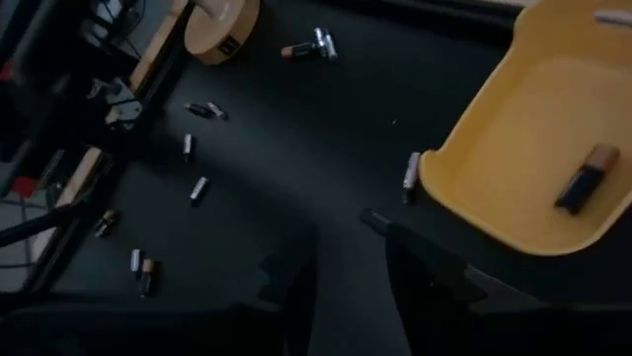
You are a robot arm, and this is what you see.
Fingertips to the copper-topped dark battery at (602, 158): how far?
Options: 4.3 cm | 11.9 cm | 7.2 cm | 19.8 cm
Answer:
19.8 cm
